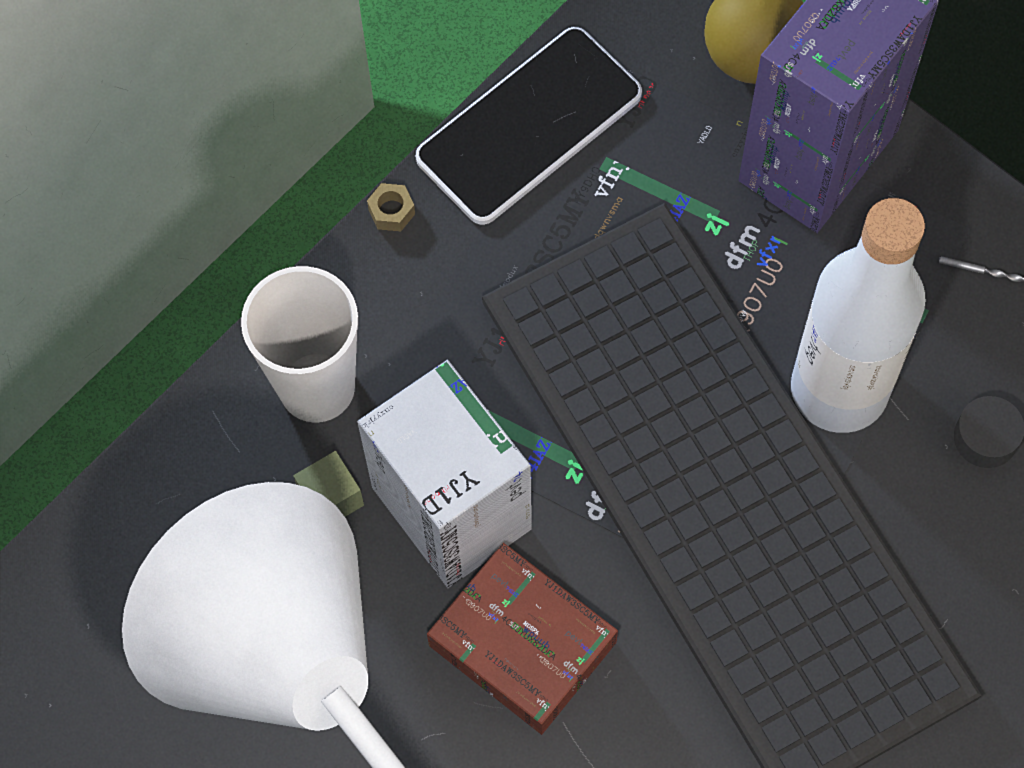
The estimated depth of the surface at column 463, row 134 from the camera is 5 feet.
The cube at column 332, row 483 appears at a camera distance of 4 feet.
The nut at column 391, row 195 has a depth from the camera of 5 feet.
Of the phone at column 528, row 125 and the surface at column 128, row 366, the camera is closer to the phone at column 528, row 125.
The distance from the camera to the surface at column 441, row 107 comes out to 7 feet.
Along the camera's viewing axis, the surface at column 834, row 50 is 4 feet out.
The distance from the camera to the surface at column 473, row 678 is 4 feet.
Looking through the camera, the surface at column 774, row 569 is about 4 feet away.
